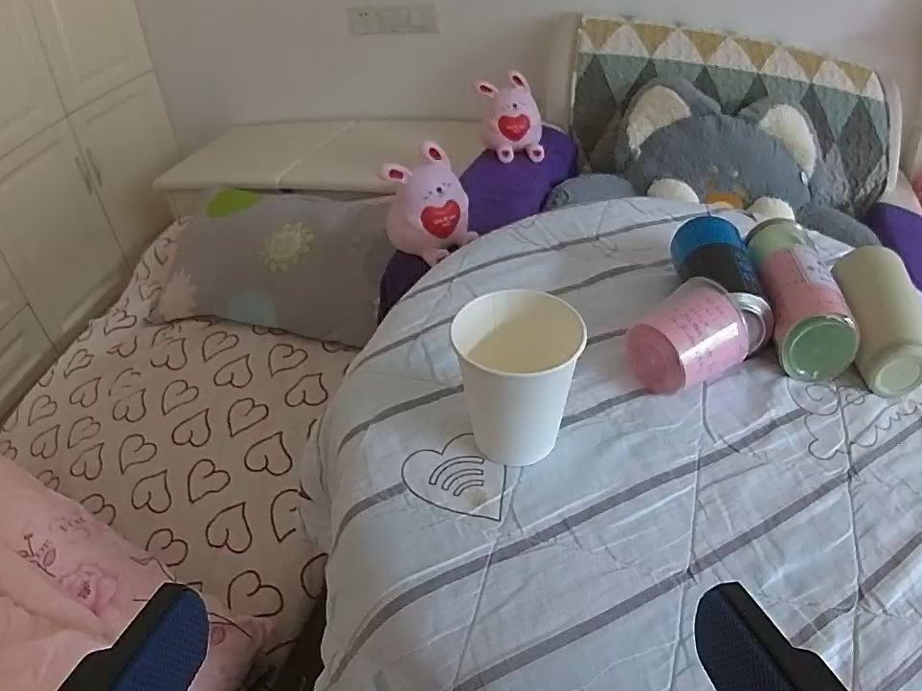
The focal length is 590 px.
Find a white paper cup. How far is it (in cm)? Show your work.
Pixel: (516, 344)
Edges: (508, 290), (546, 455)
Size in the image = sqrt((546 - 508)^2 + (455 - 290)^2) = 169 px
True size: about 10.1 cm
Depth = focal length * true size / size in the image = 590 * 10.1 / 169 = 35.3 cm
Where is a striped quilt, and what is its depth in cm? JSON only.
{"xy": [510, 641], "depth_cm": 28.6}
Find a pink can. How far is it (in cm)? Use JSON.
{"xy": [691, 339], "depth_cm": 35.6}
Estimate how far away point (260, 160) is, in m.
1.410
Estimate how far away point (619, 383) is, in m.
0.399
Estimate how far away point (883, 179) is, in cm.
85.3
